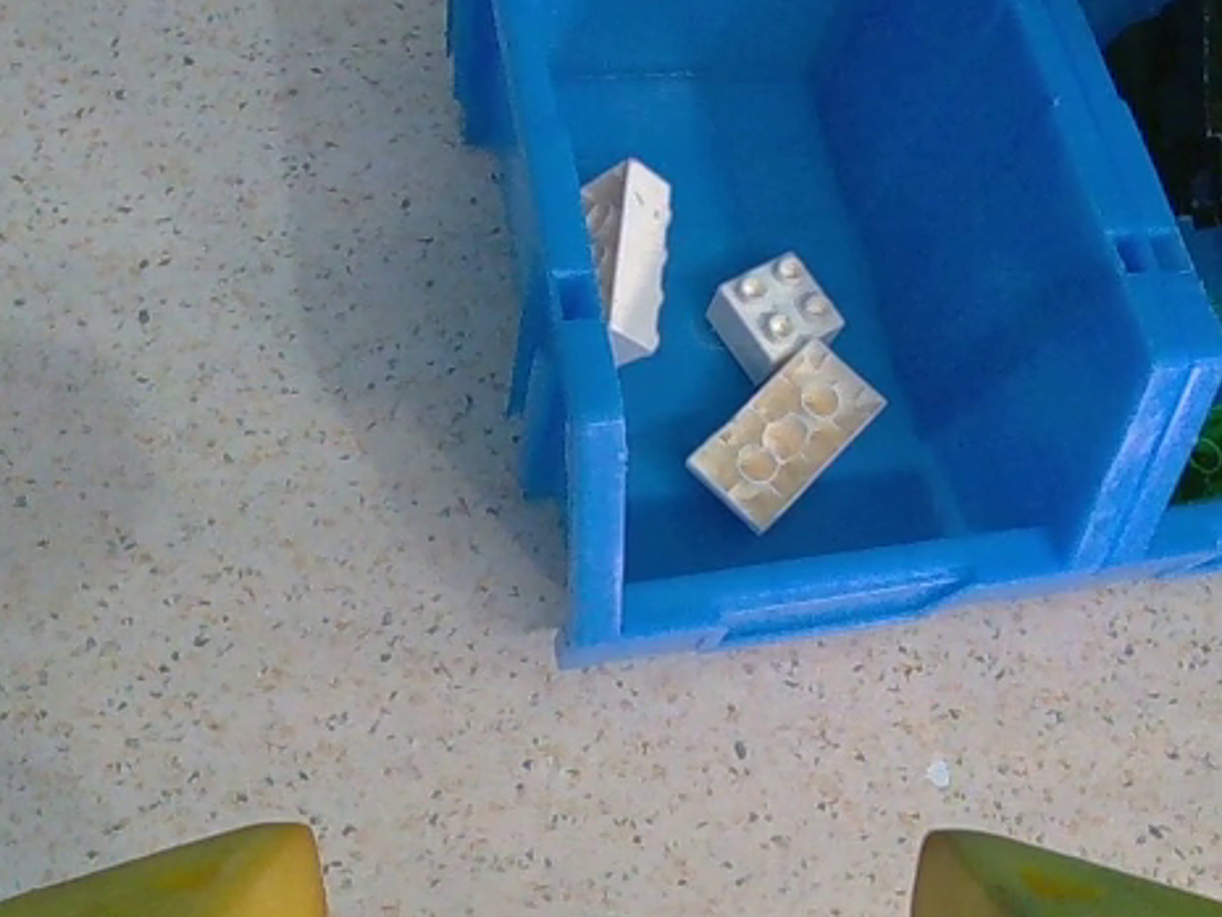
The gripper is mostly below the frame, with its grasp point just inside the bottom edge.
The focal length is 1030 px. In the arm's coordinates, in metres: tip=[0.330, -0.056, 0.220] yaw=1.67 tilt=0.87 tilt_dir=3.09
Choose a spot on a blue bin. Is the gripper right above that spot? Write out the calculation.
Blue bin: at (855, 69)
Spot straight below the gripper: (485, 910)
Offset right in the image ≈ 0.115 m
Offset up in the image ≈ 0.283 m
Image right, in the arm's axes = (cos(yaw), sin(yaw)) = (cos(1.67), sin(1.67)) = (-0.099, 0.995)
Image up, in the arm's axes = (-sin(yaw), cos(yaw)) = (-0.995, -0.099)
Move = offset right * image right + offset up * image up = 0.115 * (-0.099, 0.995) + 0.283 * (-0.995, -0.099) = (-0.293, 0.086) m
Goal = tip + move = (0.330, -0.056) + (-0.293, 0.086) = (0.037, 0.030) m
Distance to move = sqrt((-0.293)^2 + 0.086^2) = 0.305 m
Lined up (within 0.02 m)? 0.305 >= 0.02, so no
